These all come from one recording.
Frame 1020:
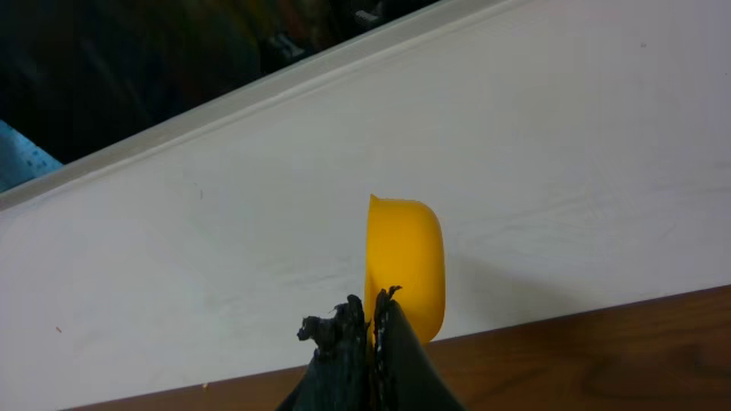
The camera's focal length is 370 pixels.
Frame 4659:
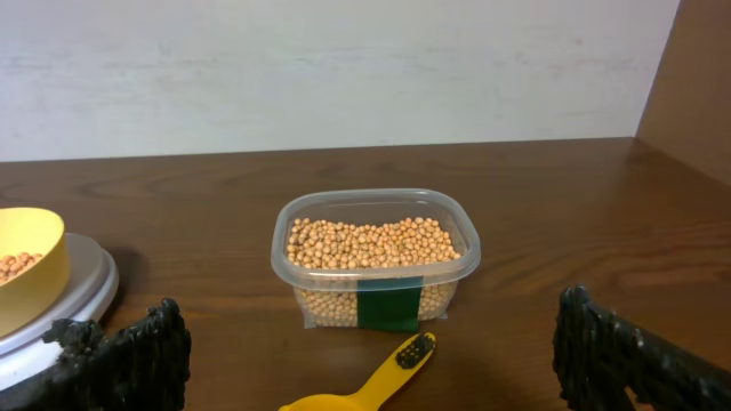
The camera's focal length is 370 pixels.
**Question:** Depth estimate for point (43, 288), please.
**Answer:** 25.9 cm

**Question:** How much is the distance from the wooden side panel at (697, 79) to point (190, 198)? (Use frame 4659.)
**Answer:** 75.6 cm

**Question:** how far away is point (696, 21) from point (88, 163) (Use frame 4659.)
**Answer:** 95.4 cm

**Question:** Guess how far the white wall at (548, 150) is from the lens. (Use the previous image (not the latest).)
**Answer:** 36.4 cm

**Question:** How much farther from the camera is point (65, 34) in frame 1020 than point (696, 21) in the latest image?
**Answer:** 60.6 cm

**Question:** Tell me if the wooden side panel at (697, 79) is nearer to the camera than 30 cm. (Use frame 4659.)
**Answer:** no

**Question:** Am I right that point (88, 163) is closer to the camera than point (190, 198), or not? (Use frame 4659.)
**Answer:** no

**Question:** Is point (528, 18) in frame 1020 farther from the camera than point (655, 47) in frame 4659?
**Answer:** no

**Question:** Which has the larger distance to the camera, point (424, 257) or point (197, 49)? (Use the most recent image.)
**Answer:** point (197, 49)

